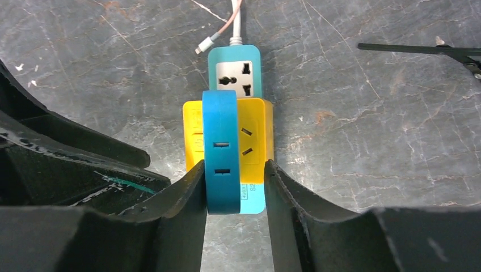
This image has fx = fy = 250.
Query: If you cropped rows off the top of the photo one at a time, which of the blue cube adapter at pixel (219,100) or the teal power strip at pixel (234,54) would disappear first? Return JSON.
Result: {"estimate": "the teal power strip"}
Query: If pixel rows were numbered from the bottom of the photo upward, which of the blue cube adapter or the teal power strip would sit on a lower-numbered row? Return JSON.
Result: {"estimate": "the blue cube adapter"}
